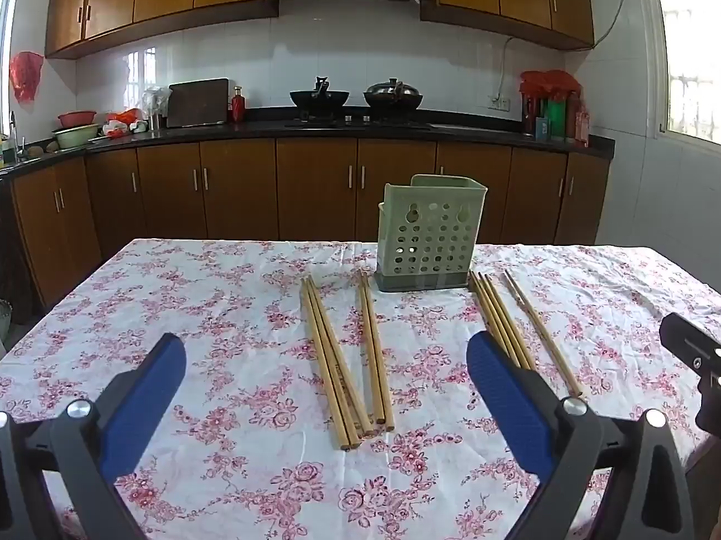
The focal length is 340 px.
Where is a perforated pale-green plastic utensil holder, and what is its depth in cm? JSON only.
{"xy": [429, 220], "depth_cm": 41.2}
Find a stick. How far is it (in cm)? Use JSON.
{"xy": [312, 322], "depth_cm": 37.5}
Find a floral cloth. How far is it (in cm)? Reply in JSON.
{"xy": [245, 492], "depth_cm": 18.4}
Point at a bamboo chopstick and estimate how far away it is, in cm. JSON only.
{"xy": [574, 387], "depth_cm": 25.3}
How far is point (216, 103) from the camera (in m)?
1.950
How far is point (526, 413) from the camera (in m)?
0.070
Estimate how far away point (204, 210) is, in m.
1.675
